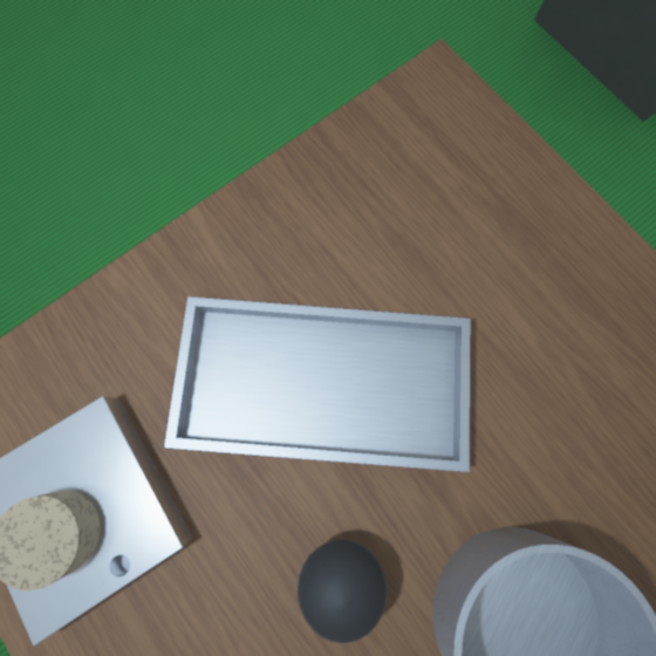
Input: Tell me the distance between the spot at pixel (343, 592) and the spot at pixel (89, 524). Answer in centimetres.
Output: 16.4 centimeters
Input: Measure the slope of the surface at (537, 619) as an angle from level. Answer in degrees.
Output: 0°
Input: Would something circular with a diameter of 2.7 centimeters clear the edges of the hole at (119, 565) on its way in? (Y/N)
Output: N
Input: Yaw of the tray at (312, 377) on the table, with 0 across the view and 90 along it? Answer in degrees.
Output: 4°
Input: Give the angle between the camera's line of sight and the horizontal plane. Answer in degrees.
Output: 77°
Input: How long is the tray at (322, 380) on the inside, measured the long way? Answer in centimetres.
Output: 19.6 centimeters
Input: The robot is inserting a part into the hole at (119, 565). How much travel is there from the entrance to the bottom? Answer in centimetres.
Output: 1.3 centimeters
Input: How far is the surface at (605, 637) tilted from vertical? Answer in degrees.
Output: 3°
